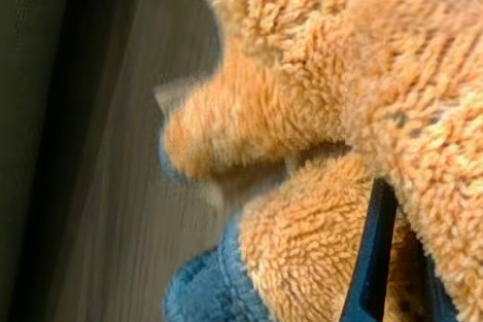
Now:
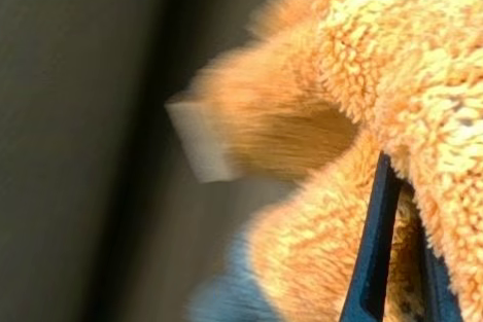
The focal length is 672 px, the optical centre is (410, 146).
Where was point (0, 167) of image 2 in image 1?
out of view
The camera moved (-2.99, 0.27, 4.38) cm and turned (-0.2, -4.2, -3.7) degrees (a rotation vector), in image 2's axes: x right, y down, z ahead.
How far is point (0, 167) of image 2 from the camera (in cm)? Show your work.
Same point in image 1: out of view, so can't triangulate
Depth ~ 24.0 cm
